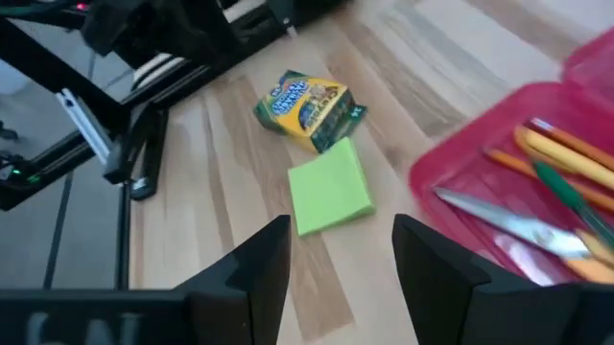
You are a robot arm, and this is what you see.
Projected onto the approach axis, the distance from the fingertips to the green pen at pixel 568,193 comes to 0.107 m.
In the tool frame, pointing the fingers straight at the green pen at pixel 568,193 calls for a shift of 0.176 m to the right and 0.036 m down.
